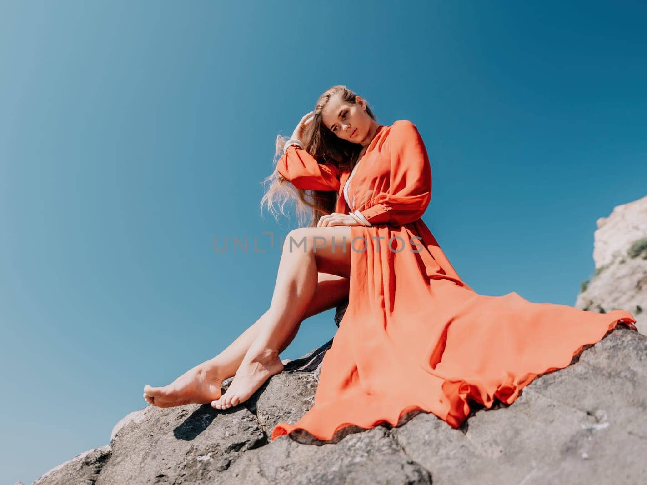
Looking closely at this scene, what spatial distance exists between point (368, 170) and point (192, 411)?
1913 millimetres

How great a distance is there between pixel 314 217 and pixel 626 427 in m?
2.61

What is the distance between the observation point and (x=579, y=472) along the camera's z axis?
1.13m

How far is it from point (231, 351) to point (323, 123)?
1.97 m

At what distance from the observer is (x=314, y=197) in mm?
3487

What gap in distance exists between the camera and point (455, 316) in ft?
6.32

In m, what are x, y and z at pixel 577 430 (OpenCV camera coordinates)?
(0.78, 0.58, 1.27)

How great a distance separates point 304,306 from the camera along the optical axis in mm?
2346

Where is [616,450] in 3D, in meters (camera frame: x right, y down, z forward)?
(0.83, 0.59, 1.17)

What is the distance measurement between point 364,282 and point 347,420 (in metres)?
0.90

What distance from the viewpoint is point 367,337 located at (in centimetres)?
204

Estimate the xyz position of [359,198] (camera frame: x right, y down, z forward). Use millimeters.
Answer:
(255, -310, 2866)

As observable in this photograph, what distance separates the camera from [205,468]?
1.90m

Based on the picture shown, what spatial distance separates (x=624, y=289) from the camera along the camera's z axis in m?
11.6

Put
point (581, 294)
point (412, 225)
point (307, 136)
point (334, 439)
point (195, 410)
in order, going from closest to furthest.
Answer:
point (334, 439)
point (195, 410)
point (412, 225)
point (307, 136)
point (581, 294)

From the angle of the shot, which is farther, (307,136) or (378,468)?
(307,136)

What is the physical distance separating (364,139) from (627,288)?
1168cm

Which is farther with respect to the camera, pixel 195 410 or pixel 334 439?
pixel 195 410

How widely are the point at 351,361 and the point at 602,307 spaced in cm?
1289

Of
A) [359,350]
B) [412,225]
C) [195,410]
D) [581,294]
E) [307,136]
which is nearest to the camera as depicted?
[359,350]

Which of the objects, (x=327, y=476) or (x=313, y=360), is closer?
(x=327, y=476)

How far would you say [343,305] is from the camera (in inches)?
111

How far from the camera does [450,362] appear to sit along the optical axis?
69.4 inches
